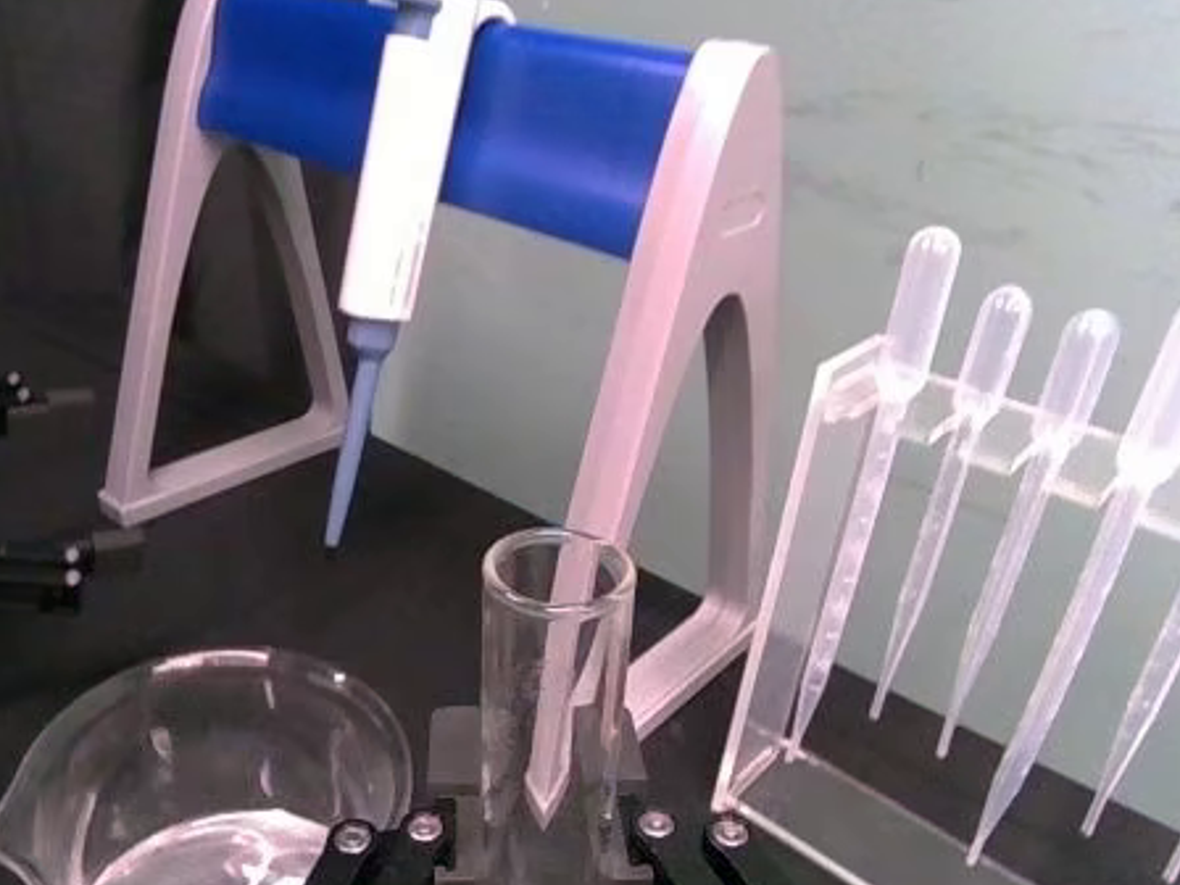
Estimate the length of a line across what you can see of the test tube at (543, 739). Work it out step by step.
Actual span ~ 1.8 cm
Edge pixels: (482, 739), (619, 741)
Span in pixels = sqrt((619 - 482)**2 + (741 - 739)**2) = 137 px
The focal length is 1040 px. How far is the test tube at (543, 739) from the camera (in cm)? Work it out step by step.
Depth = focal length * actual span / span in pixels = 1040 * 1.8 / 137 = 13.7 cm
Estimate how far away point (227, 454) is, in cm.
61.5
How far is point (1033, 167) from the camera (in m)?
0.624
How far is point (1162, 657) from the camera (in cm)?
29.2
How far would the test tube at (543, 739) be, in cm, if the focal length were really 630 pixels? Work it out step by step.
Depth = focal length * actual span / span in pixels = 630 * 1.8 / 137 = 8.3 cm
